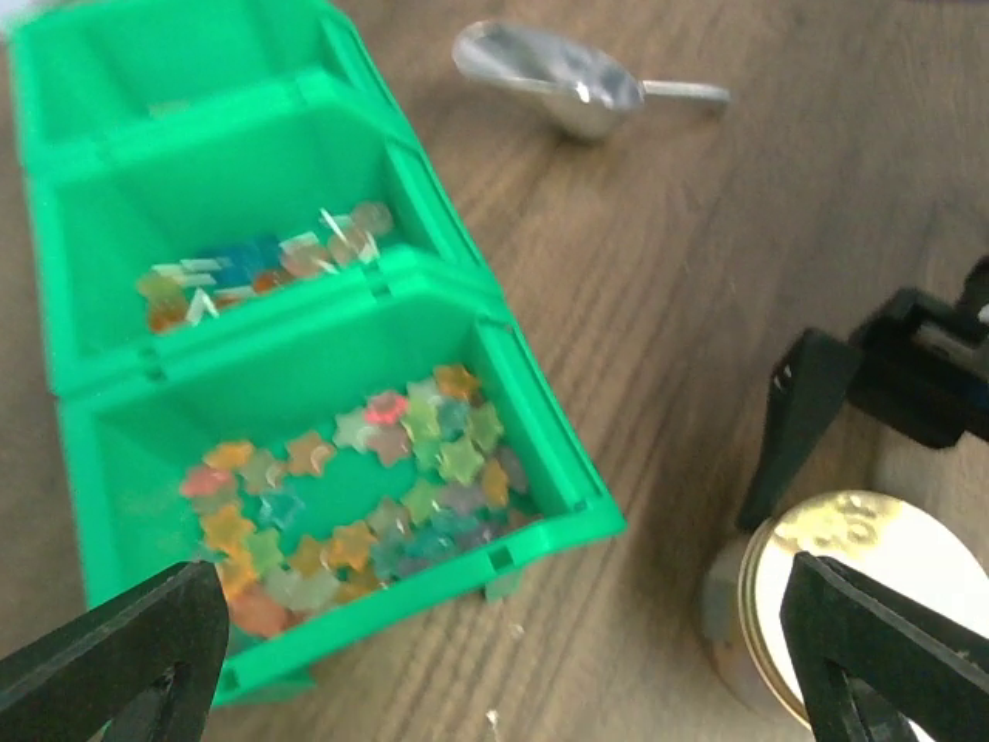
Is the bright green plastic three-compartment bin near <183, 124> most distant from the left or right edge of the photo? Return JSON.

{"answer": "right"}

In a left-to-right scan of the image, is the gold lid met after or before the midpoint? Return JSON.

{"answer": "after"}

